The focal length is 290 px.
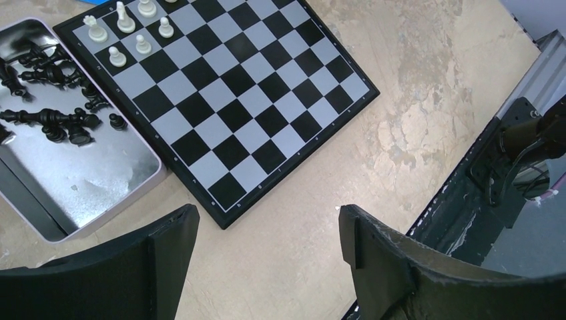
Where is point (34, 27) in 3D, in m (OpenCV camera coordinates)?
(-0.246, -0.132, 0.277)

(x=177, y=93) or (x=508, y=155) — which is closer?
(x=177, y=93)

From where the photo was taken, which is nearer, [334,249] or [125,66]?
[125,66]

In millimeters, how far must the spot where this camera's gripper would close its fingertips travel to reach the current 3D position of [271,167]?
193

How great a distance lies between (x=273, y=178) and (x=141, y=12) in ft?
0.806

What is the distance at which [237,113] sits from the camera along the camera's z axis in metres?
0.340

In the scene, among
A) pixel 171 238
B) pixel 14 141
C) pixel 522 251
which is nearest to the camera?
pixel 171 238

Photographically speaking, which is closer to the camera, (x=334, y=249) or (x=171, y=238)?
(x=171, y=238)

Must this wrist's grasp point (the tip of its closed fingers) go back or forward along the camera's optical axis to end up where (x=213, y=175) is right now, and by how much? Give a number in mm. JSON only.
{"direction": "forward", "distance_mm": 172}

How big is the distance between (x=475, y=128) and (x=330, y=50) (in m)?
0.277

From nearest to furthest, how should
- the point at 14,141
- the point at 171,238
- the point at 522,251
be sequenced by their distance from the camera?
the point at 171,238
the point at 14,141
the point at 522,251

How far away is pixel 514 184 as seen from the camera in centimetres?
45.5

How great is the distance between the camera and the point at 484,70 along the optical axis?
0.495m

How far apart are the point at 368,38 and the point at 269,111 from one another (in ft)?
0.694

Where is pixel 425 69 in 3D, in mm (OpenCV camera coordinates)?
(222, -150, 457)

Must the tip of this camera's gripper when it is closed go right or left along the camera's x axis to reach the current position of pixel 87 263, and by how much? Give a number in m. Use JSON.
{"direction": "left", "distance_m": 0.042}

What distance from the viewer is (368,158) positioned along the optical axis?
0.399m

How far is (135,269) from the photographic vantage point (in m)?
0.085

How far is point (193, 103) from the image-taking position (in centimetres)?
32.8

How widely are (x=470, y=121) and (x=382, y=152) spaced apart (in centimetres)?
18.2

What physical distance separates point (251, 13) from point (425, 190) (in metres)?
0.343

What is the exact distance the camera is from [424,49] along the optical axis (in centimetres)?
46.5

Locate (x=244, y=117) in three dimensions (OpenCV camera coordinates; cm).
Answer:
(-5.1, -5.4, 34.2)

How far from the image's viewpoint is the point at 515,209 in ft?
1.459

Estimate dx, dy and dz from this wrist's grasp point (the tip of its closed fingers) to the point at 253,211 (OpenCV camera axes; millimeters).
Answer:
(-32, 33, 194)

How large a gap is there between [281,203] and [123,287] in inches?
10.91

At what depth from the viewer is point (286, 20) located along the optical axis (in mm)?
383
